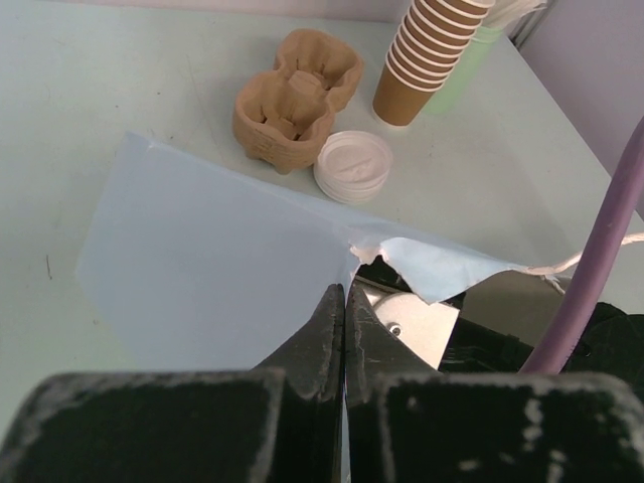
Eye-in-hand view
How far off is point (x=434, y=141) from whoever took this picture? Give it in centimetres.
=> ~65.5 cm.
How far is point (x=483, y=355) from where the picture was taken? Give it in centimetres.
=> ~21.2 cm.
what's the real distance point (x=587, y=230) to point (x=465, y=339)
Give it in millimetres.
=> ~564 mm.
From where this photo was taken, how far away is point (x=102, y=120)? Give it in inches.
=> ~20.1 in.
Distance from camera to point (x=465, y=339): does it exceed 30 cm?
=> No.
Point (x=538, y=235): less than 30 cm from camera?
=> No.
